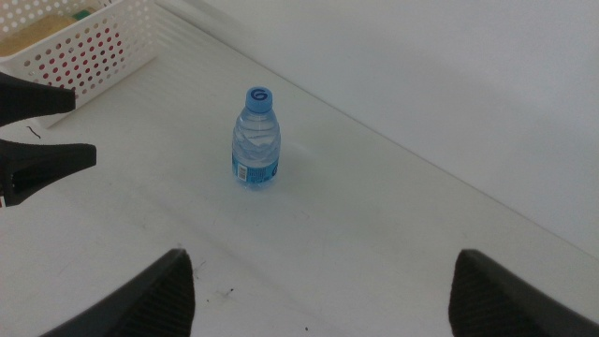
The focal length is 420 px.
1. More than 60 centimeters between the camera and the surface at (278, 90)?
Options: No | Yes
Yes
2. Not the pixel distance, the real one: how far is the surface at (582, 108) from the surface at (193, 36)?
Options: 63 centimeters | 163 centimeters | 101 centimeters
63 centimeters
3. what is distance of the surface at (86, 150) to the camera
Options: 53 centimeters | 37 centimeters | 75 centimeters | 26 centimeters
37 centimeters
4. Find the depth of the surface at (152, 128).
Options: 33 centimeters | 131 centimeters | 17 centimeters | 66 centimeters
66 centimeters
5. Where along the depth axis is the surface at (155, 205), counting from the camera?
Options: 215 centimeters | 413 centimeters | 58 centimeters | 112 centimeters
58 centimeters
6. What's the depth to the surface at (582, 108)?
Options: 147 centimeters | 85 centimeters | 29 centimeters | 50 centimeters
50 centimeters
